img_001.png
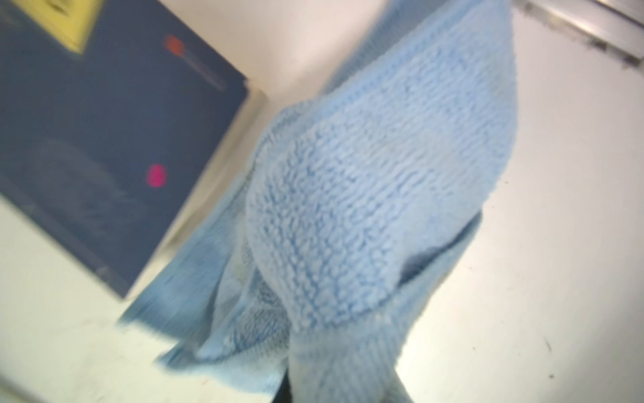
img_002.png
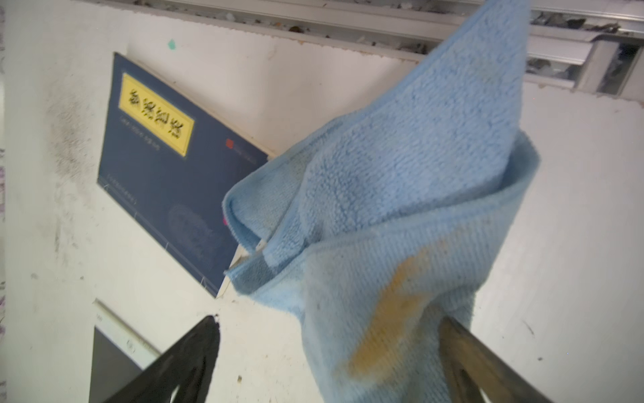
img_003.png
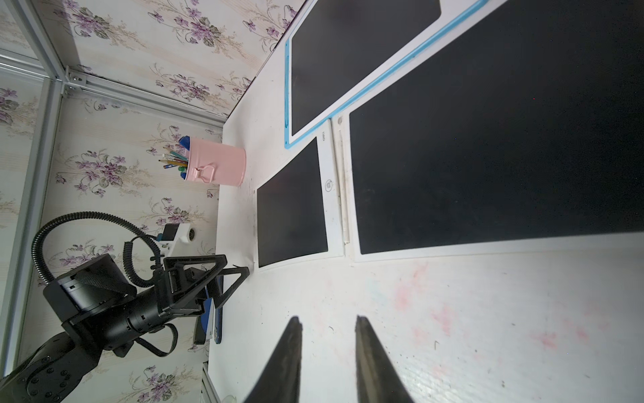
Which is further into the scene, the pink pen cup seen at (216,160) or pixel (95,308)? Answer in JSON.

{"value": "pink pen cup seen at (216,160)"}

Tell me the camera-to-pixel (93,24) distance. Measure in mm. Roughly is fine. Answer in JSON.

{"value_mm": 460}

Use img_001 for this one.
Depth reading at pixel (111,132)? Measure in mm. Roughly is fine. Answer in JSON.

{"value_mm": 112}

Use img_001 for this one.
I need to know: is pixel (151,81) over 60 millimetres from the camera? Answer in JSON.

{"value": true}

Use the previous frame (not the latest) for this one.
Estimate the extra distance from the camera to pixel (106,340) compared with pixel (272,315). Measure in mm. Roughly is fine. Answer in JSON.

{"value_mm": 86}

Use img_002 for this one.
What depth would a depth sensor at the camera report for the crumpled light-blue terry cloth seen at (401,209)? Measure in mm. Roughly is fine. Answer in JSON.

{"value_mm": 98}

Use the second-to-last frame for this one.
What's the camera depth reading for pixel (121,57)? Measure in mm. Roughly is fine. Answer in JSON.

{"value_mm": 205}

